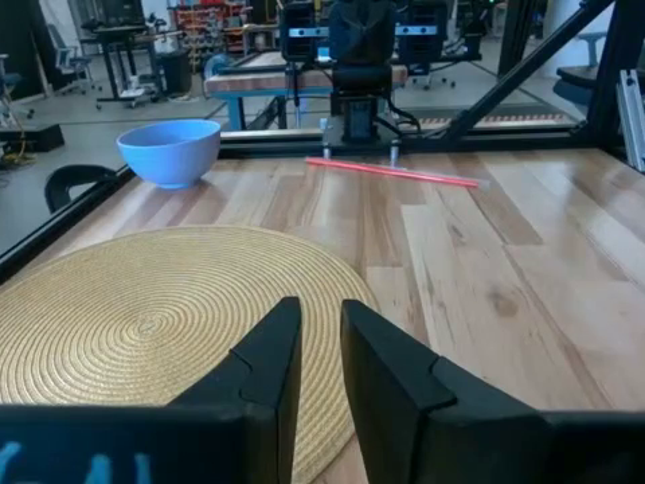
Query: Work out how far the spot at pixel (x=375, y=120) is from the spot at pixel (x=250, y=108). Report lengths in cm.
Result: 160.1
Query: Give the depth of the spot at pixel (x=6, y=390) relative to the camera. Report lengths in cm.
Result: 29.9
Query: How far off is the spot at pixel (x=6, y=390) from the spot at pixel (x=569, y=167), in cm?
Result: 74.2
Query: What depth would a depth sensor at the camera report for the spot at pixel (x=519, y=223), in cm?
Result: 51.8
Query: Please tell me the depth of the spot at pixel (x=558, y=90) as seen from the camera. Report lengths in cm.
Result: 322.5
